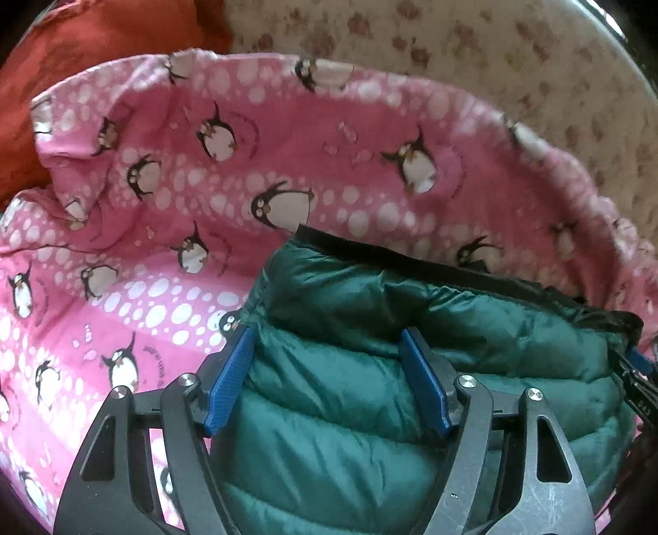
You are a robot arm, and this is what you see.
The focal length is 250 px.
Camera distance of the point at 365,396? 95 mm.
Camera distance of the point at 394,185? 200 mm.
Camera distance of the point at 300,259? 126 mm.
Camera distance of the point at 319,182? 204 mm.
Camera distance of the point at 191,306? 200 mm.
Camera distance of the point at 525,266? 200 mm.
